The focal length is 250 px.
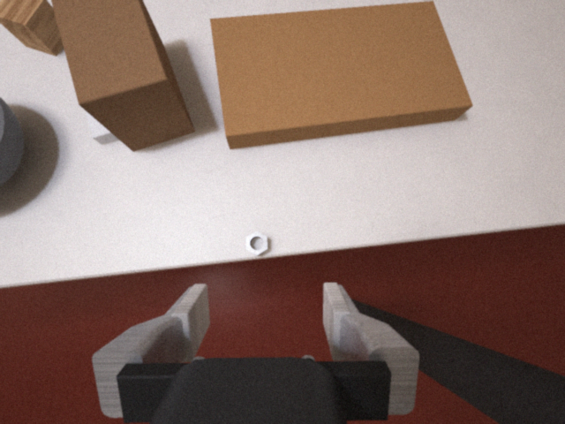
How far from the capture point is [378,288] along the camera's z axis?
114.7 cm

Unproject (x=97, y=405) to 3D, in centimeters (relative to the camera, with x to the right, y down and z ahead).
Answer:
(-73.7, 76.8, 98.3)

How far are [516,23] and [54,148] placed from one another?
56.4 centimetres

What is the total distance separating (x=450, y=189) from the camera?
261 mm

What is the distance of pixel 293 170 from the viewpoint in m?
0.26

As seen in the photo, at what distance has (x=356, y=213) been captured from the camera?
250mm

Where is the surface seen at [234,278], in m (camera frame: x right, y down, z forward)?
(-0.218, 0.302, 1.120)

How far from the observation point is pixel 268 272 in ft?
3.72

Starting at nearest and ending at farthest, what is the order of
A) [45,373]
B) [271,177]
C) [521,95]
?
[271,177], [521,95], [45,373]

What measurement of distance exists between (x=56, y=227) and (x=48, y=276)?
1.73 inches

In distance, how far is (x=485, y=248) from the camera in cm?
121.9

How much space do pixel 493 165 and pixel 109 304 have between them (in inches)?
52.72

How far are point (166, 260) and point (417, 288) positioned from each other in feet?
4.02

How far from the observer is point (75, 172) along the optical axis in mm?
243

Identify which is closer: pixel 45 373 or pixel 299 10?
pixel 299 10

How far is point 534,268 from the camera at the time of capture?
3.973 feet

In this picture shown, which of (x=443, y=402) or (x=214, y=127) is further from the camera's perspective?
(x=443, y=402)
